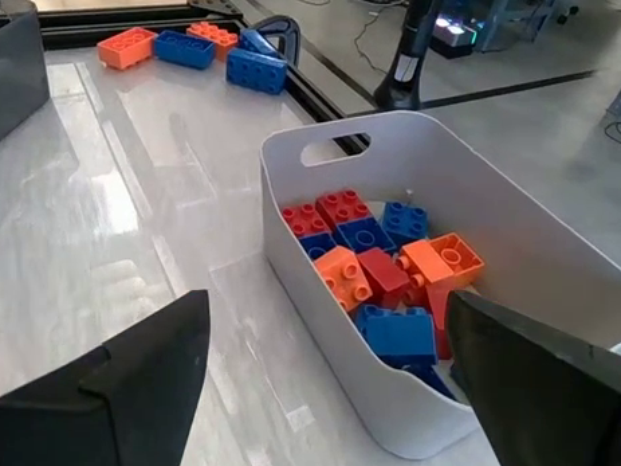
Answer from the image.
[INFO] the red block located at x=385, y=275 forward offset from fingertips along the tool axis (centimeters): 14.4
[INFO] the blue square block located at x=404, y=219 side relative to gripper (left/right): right
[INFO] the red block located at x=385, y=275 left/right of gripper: right
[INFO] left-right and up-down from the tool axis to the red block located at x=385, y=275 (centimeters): right 5.2 and down 5.7
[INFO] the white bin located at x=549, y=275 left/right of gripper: right
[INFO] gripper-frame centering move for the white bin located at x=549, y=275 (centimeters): right 14.6 and down 5.3
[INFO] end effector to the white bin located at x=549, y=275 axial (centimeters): 13.4
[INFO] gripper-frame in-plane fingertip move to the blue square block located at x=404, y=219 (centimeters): right 7.8 and down 4.2
